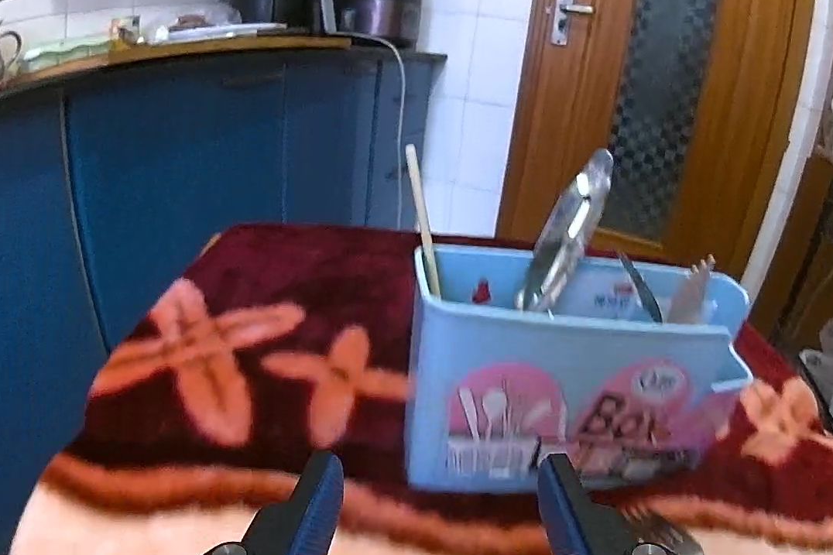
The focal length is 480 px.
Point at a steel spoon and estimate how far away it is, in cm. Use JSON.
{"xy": [568, 232], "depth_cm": 22.4}
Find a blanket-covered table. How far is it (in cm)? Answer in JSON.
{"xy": [162, 553], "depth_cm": 17.4}
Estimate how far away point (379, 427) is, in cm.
26.7
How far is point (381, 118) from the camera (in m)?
1.174
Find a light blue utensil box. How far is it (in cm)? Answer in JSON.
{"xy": [572, 383], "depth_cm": 20.2}
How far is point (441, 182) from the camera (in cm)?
159.9
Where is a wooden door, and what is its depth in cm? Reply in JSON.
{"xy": [673, 35], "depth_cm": 106.5}
